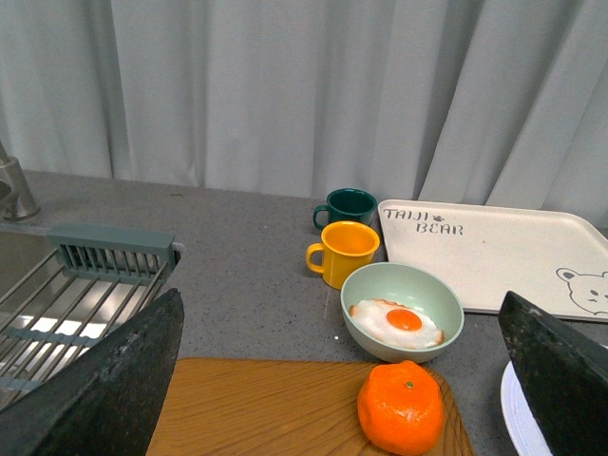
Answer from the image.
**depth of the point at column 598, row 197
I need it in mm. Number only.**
663

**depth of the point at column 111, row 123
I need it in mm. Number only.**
703

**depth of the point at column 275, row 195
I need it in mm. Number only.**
731

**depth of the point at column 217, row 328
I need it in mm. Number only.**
445

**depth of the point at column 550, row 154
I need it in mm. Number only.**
614

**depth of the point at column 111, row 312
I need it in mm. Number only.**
543

